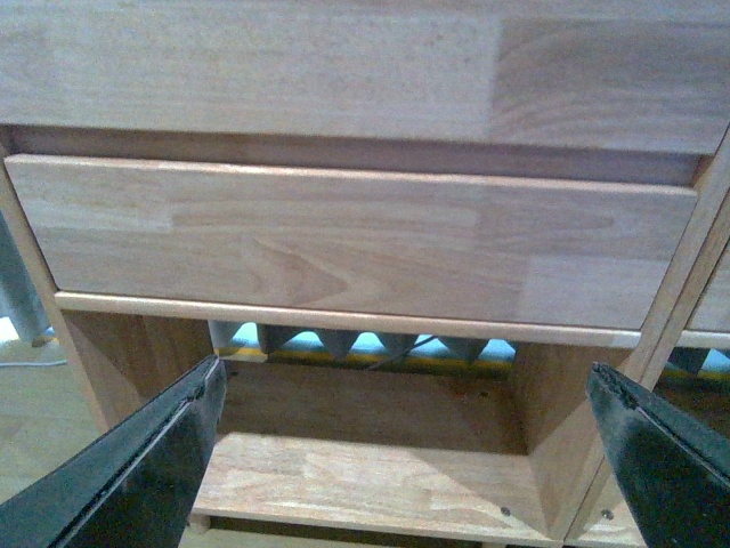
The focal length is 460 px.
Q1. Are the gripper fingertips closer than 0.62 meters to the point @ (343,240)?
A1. Yes.

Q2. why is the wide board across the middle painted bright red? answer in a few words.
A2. it's not red, it's light wood.

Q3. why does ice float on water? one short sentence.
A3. ice is less dense than liquid water.

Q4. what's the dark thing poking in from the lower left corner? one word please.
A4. gripper

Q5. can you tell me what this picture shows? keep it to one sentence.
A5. it's a close view of a light wooden shelf unit with wide horizontal boards and an open space at the bottom, with dark gripper fingers at the lower left and right.

